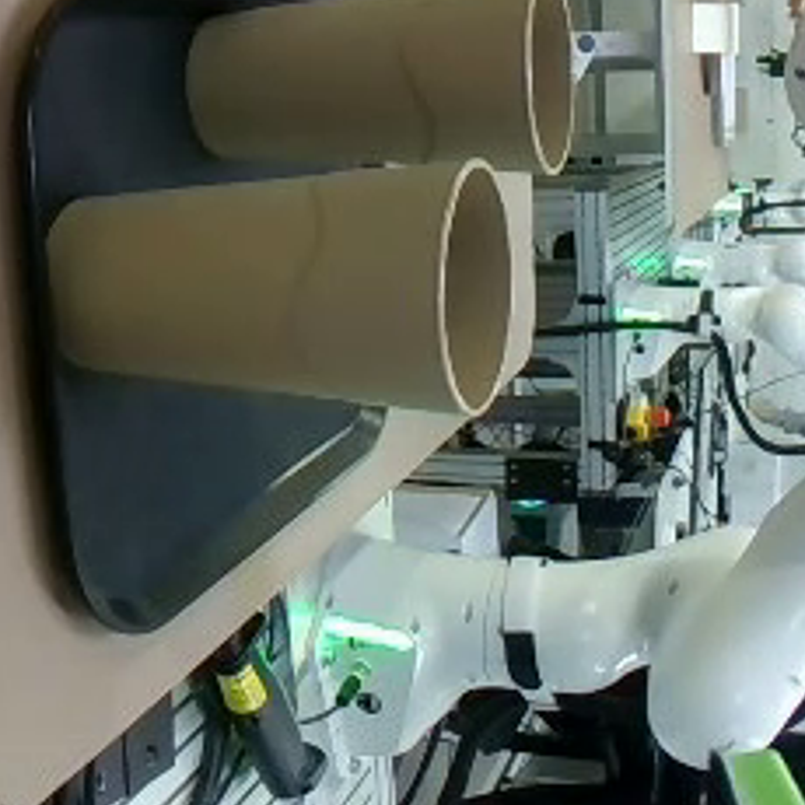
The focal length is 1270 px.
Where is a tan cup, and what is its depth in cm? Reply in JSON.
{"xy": [449, 68], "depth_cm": 48.2}
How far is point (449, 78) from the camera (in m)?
0.482
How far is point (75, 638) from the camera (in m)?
0.475
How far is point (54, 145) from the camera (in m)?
0.449
